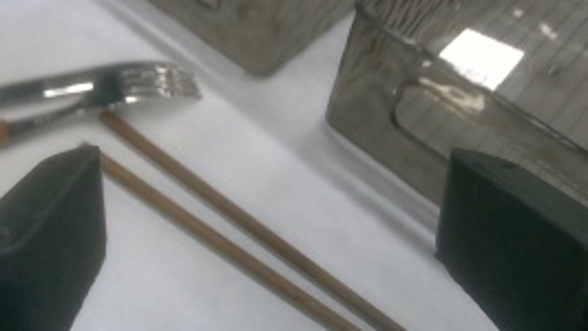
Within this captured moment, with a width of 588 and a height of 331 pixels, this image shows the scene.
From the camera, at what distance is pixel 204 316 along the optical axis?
0.665 feet

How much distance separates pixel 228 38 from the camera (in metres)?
0.265

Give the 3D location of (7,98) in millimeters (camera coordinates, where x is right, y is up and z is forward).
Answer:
(-155, 36, 241)

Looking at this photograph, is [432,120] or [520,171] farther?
[432,120]

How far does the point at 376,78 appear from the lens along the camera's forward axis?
21.3cm

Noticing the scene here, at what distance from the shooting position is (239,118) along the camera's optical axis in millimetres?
261

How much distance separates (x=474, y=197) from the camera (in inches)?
3.61

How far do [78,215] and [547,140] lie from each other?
0.526ft

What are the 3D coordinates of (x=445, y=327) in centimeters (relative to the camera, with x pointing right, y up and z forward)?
(6.2, -6.8, 21.6)

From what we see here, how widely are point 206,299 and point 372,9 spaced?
14.6 cm

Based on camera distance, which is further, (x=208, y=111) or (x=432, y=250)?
(x=208, y=111)

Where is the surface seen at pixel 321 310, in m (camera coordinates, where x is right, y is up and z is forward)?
(0.011, -0.061, 0.210)

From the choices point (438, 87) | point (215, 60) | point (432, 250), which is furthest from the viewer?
point (215, 60)

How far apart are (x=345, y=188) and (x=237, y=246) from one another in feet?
0.206

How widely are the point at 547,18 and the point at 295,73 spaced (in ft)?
0.583

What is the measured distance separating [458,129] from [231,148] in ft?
0.358

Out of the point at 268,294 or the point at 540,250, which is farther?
the point at 268,294

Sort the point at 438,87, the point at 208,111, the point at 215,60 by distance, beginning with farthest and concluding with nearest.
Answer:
the point at 215,60
the point at 208,111
the point at 438,87

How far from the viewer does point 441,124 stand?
208 mm

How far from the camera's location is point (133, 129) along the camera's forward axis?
24.5 centimetres

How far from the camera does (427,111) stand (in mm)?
208

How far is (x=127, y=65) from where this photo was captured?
262mm

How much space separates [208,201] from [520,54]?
217 millimetres
